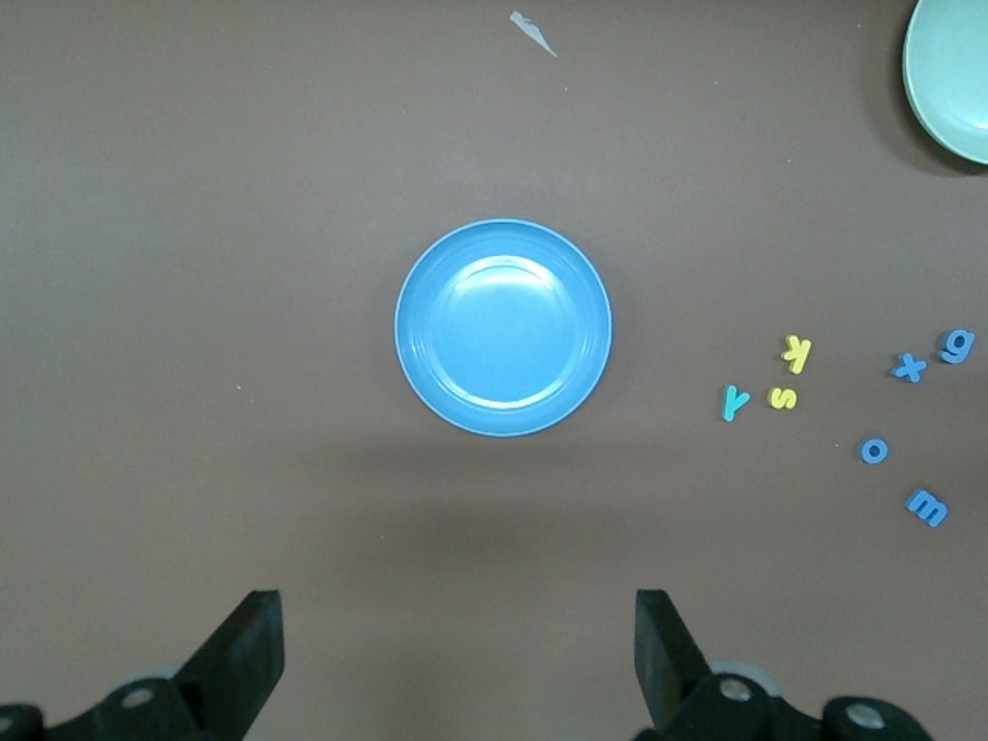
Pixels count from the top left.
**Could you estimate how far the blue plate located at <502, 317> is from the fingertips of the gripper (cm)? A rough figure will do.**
41 cm

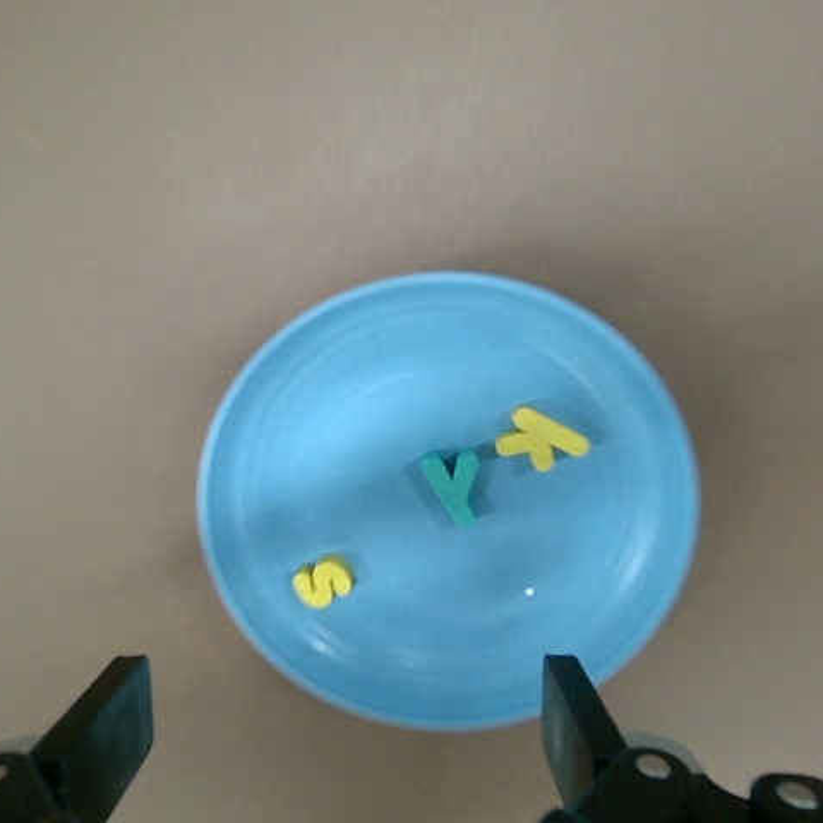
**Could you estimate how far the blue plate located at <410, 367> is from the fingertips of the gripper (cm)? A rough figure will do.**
13 cm

